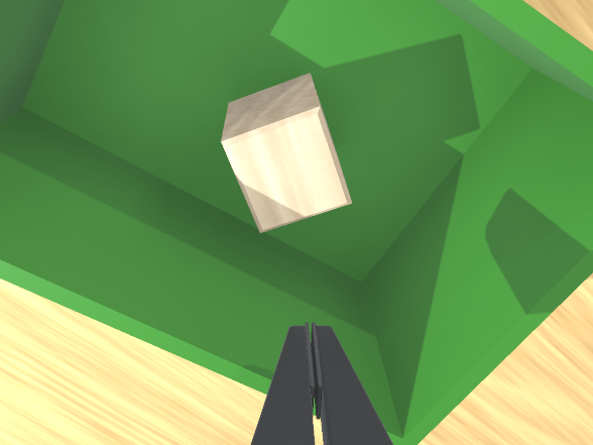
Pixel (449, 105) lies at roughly 210 mm from the camera.
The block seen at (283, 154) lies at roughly 169 mm from the camera.
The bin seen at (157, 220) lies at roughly 192 mm from the camera.
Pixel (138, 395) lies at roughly 273 mm from the camera.
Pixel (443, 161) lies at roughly 221 mm from the camera.
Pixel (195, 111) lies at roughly 206 mm from the camera.
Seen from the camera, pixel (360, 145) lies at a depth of 216 mm.
